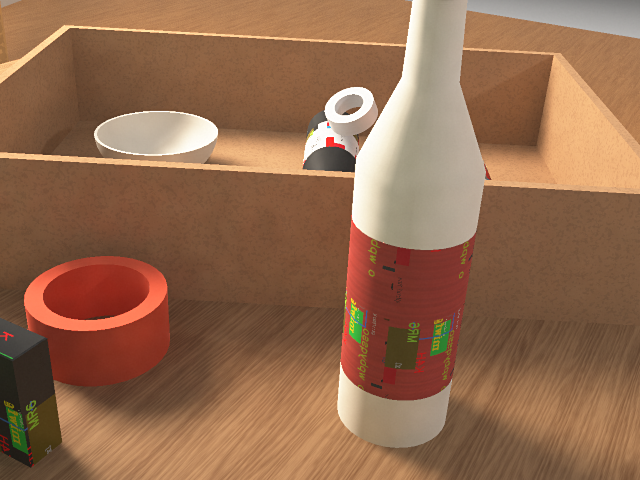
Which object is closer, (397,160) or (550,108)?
(397,160)

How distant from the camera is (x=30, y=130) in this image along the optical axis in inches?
33.05

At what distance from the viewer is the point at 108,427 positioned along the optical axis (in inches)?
20.63

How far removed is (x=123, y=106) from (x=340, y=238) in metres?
0.478

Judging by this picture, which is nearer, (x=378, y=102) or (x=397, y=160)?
(x=397, y=160)

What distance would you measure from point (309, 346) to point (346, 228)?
0.318ft

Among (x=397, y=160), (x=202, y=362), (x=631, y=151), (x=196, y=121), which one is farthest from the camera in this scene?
(x=196, y=121)

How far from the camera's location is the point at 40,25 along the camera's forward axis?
4153 millimetres

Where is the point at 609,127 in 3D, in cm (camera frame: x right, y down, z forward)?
(27.2, -10.6, 74.3)

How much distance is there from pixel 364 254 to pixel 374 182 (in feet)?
0.157

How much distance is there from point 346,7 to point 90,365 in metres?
4.594

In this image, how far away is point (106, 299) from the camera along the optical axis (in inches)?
24.75

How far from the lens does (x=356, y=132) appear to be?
0.828m

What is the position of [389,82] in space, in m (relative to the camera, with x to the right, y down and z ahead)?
(0.085, -0.193, 0.967)

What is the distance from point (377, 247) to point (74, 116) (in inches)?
25.35

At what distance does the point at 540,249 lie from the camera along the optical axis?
629mm

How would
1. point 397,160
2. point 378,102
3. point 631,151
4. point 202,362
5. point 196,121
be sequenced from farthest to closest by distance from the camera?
point 378,102, point 196,121, point 631,151, point 202,362, point 397,160

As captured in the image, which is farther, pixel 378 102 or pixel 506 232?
pixel 378 102

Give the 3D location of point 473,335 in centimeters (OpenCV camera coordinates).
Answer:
(12.4, 7.7, 63.7)

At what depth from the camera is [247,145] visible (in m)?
0.957

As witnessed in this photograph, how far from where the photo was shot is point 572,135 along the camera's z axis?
2.803 ft

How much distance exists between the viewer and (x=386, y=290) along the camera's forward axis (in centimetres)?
46.6

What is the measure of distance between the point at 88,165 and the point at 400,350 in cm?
28.6
